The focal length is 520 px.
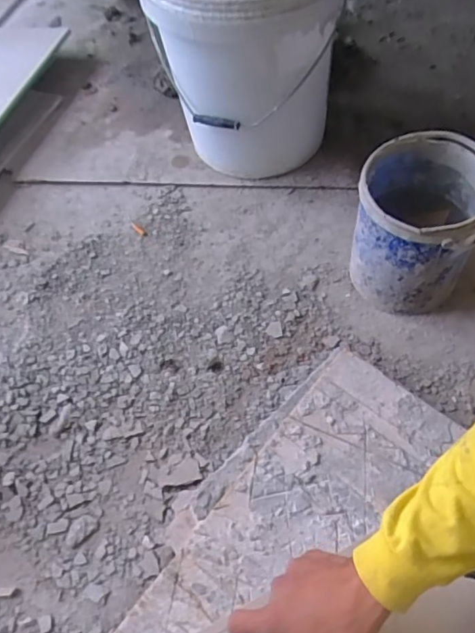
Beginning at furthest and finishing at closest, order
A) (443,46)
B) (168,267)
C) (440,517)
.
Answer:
1. (443,46)
2. (168,267)
3. (440,517)

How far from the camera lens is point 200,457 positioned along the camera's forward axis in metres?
0.67

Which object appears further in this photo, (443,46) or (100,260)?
(443,46)

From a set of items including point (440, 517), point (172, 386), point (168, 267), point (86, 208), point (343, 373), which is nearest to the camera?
point (440, 517)

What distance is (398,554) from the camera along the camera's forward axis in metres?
0.37

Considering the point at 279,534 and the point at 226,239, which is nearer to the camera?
the point at 279,534

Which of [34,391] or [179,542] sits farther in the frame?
[34,391]

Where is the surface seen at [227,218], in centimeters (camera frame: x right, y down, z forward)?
(-1.6, -16.5, 87.6)

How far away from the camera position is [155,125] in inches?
39.40

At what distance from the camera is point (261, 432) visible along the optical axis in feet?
2.12

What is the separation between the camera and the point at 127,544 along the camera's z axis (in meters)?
0.63

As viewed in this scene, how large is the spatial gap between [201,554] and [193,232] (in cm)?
50.1

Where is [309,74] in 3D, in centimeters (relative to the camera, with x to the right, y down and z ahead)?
(10.4, -34.7, 73.9)

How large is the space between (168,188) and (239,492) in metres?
0.55

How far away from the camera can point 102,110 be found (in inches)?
40.59

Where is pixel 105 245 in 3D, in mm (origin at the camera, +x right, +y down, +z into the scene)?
(-215, -117, 873)

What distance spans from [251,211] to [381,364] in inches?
13.58

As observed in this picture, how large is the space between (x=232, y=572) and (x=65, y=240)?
59.2 centimetres

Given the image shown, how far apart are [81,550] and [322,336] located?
0.41 meters

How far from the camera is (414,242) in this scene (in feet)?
2.00

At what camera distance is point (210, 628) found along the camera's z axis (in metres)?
0.51

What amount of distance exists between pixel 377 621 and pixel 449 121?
2.846 feet

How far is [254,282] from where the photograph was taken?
0.81 metres
